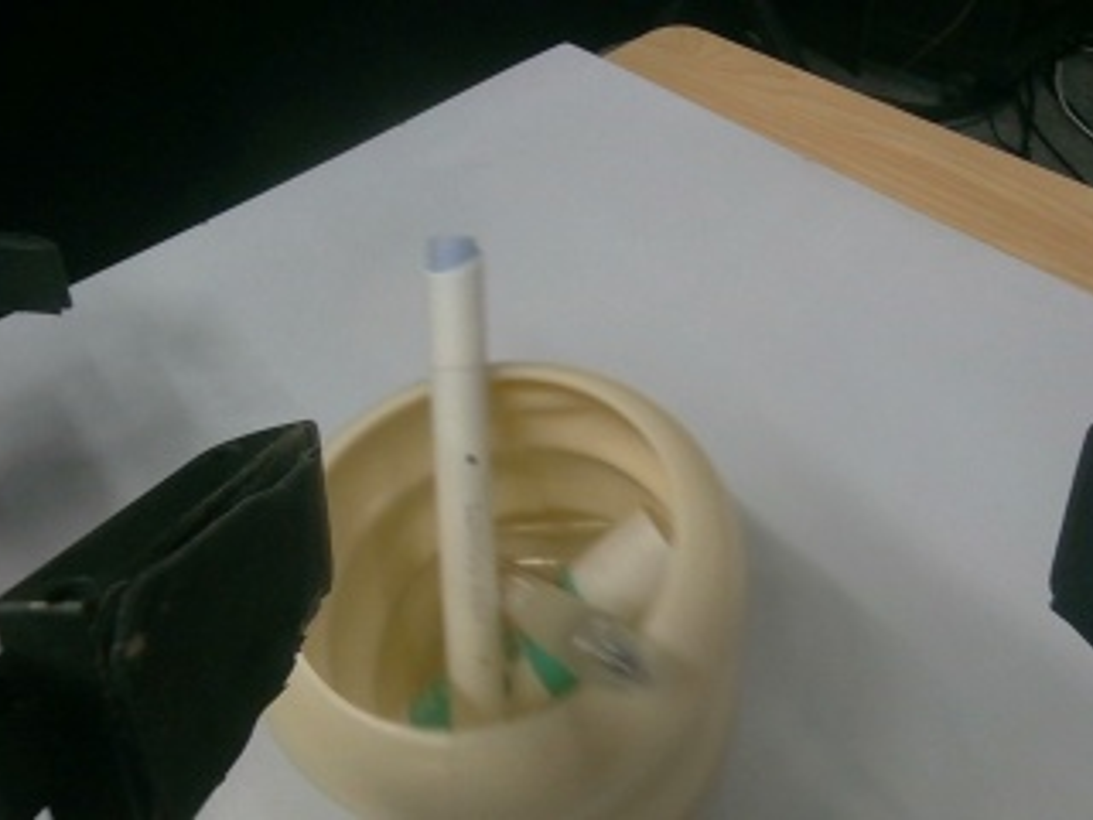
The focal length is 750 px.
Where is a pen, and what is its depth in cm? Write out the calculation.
Location: (462, 497)
Edges: (434, 480), (488, 476)
Apparent size = √((488 - 434)² + (480 - 476)²) = 54 px
Actual size ≈ 1.2 cm
Depth = focal length · actual size / apparent size = 750 · 1.2 / 54 = 16.7 cm
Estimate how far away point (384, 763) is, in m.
0.123
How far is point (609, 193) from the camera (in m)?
0.374
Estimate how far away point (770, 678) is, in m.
0.219
